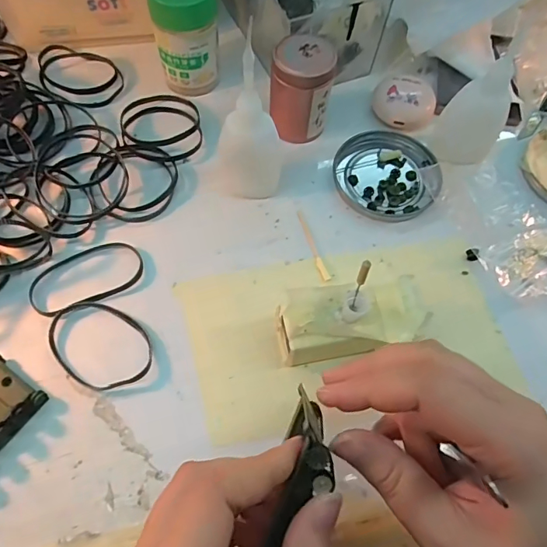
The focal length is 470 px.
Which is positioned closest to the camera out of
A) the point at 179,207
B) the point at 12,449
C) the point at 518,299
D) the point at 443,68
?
the point at 12,449

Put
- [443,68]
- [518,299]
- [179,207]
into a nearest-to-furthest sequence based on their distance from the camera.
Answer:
[518,299] → [179,207] → [443,68]

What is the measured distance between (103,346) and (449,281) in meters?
0.230

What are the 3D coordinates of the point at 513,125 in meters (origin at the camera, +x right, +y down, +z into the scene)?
(0.199, -0.123, 0.388)

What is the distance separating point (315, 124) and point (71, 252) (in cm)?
20.1

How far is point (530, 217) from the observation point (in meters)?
0.338

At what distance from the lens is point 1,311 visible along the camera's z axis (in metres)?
0.299

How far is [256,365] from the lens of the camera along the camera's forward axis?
11.27 inches

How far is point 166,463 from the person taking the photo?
25.8cm

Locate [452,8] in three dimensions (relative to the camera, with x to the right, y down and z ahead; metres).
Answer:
(0.139, -0.206, 0.362)

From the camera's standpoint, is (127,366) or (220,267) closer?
(127,366)

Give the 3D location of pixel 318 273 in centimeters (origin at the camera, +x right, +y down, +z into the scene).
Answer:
(3.1, 0.0, 31.5)

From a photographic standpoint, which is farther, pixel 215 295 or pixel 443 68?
pixel 443 68

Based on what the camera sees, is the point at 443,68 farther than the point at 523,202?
Yes

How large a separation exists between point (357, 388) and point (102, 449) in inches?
6.22

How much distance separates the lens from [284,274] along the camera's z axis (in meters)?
0.316

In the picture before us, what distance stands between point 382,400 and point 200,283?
0.535 ft

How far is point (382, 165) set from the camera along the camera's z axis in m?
0.362

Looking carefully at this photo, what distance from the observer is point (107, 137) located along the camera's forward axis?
35.9 centimetres

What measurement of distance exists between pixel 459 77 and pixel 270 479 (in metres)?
0.357

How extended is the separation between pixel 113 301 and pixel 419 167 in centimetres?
24.7

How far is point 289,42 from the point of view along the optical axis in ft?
1.069

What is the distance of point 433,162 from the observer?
1.174 feet
